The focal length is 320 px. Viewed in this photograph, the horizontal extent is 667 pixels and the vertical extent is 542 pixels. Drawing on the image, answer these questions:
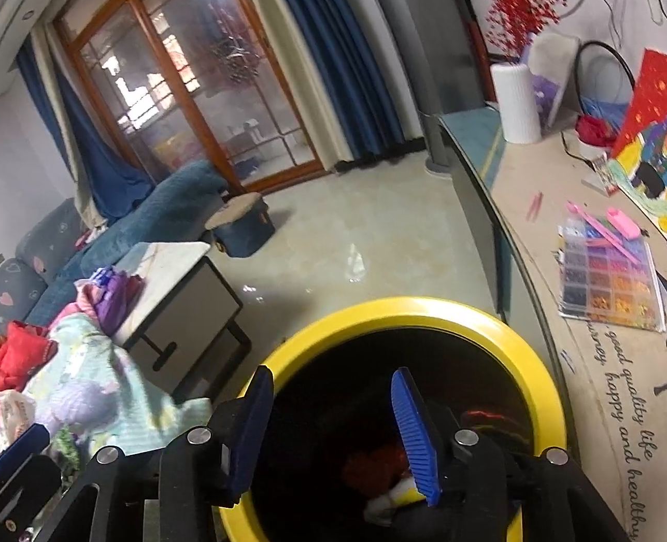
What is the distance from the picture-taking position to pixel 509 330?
215 mm

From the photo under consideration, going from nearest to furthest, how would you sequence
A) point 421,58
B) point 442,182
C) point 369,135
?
point 421,58, point 442,182, point 369,135

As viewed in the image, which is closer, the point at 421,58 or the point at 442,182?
the point at 421,58

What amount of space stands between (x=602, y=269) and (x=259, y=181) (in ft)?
7.806

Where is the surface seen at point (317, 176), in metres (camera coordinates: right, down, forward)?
(-0.107, -0.656, 2.150)

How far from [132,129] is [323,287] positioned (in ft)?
7.763

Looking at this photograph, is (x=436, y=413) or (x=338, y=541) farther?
(x=338, y=541)

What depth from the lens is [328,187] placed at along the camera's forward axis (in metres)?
1.941

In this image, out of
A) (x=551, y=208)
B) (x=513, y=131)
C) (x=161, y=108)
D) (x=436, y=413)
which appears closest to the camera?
(x=436, y=413)

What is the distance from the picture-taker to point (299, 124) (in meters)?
2.077

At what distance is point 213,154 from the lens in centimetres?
224.1

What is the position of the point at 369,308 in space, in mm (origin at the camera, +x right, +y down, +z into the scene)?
(34, 35, 297)

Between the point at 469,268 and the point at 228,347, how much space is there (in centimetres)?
86.0

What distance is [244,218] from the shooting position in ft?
5.053

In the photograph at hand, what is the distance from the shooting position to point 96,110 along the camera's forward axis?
6.321 ft

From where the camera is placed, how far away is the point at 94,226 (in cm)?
203.3

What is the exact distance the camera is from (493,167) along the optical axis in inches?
22.93

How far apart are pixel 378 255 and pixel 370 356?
3.117ft

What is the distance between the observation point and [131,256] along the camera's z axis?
1155 mm

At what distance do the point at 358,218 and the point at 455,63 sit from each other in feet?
3.031

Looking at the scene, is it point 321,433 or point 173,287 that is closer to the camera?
point 321,433

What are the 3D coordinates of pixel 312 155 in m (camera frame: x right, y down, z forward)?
(-0.153, -0.850, 2.221)

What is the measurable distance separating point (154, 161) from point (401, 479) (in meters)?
2.894
